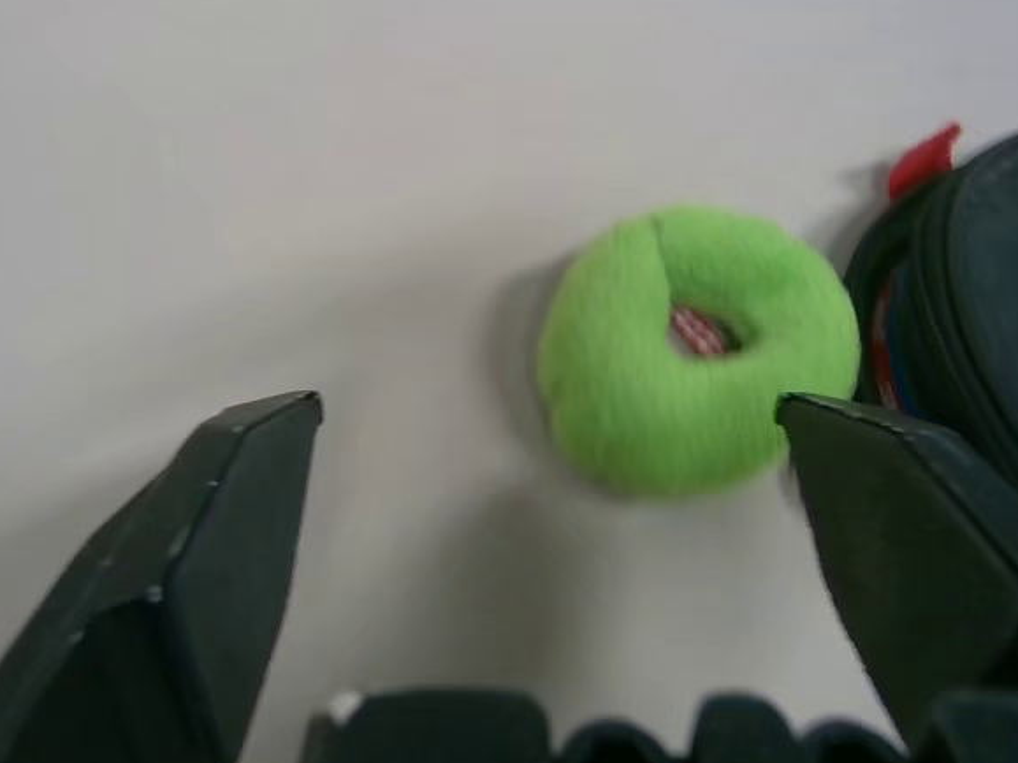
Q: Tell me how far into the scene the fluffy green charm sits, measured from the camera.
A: Around 5.0 inches.
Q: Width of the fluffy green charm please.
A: 2.7 inches
